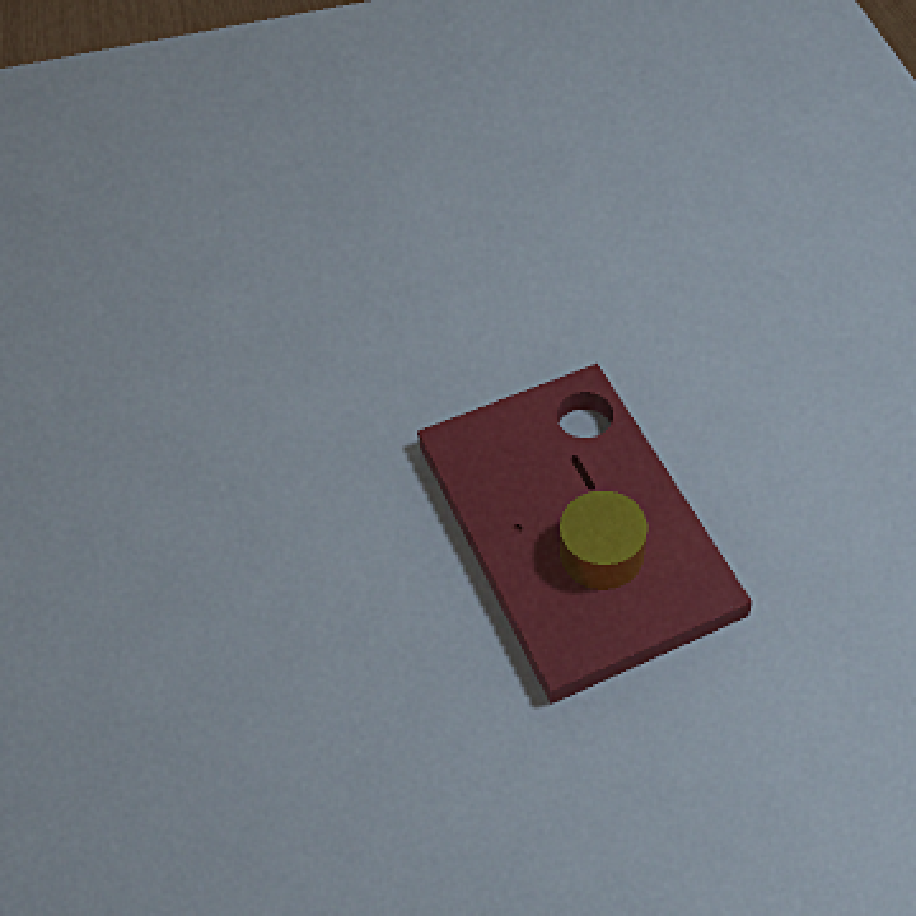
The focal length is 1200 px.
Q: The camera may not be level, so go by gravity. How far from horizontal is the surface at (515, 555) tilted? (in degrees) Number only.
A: 0
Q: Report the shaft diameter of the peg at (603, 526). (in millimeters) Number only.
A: 46
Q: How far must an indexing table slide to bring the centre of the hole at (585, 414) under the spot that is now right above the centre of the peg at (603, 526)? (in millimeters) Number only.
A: 94
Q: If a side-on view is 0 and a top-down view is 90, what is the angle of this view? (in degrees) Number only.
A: 55
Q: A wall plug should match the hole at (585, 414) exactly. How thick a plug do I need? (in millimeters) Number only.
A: 34
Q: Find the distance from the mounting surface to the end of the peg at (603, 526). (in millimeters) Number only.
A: 27
